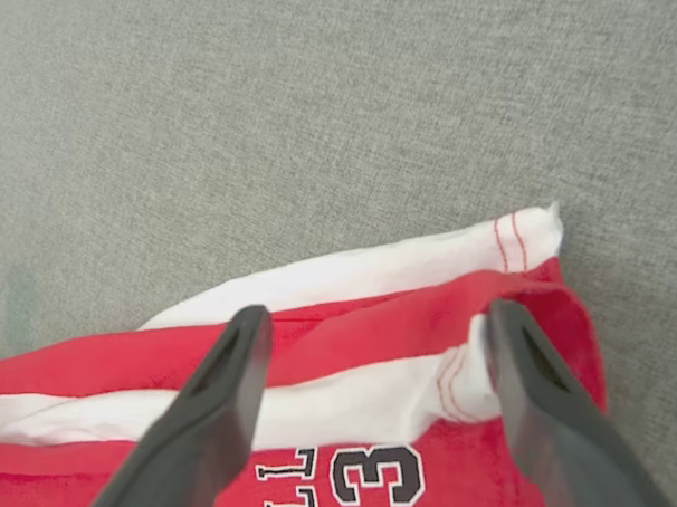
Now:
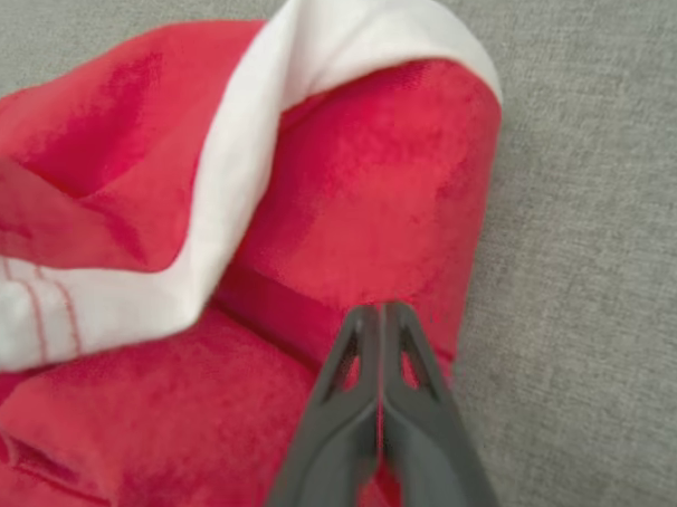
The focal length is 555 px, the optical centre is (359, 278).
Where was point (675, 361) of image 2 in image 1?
out of view
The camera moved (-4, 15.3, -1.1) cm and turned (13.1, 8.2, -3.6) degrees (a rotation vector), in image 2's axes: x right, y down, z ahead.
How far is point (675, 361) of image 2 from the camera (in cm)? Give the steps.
Same point in image 1: out of view, so can't triangulate
Depth ≈ 11.7 cm
